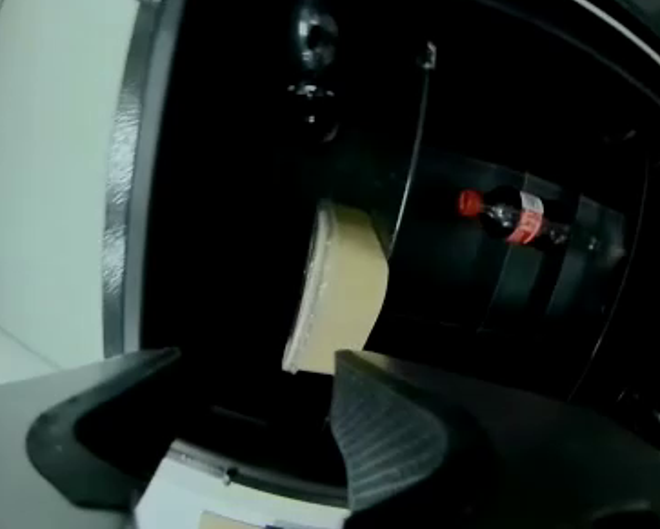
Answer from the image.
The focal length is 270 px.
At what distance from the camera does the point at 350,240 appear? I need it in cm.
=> 18
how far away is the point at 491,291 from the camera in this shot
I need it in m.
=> 0.47
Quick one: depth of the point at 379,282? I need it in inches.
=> 7
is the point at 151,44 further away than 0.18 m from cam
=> nope
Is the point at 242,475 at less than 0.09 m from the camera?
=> nope
